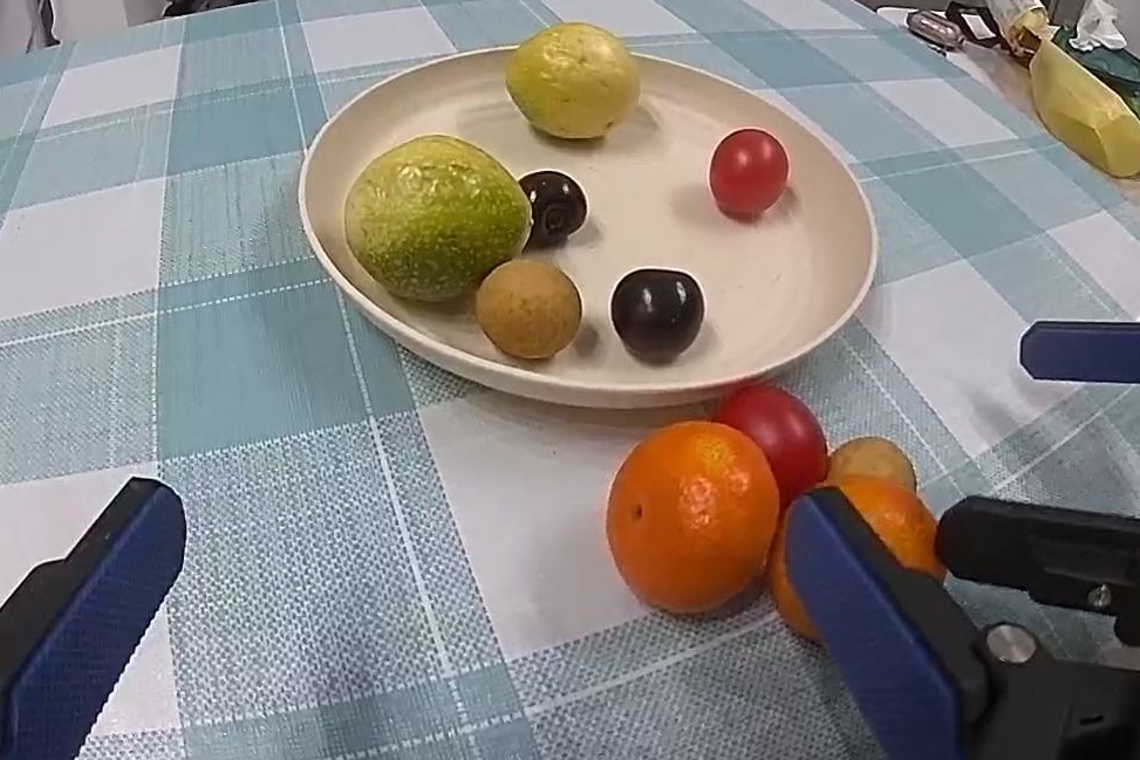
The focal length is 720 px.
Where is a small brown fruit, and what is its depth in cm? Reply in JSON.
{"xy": [527, 308], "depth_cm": 18.8}
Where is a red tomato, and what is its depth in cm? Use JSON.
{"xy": [746, 173], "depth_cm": 24.2}
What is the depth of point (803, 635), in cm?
14.2
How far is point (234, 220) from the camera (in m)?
0.258
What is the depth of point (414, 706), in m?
0.134
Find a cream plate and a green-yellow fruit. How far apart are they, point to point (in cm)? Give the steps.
Cream plate: at (838, 259), depth ≈ 22.4 cm
Green-yellow fruit: at (436, 218), depth ≈ 19.2 cm
Gap in the image plane ≈ 13.4 cm
Depth gap = 22.4 - 19.2 = 3.2 cm
Total distance = sqrt(gap in the image plane^2 + depth gap^2) = sqrt(13.4^2 + 3.2^2) = 13.8 cm
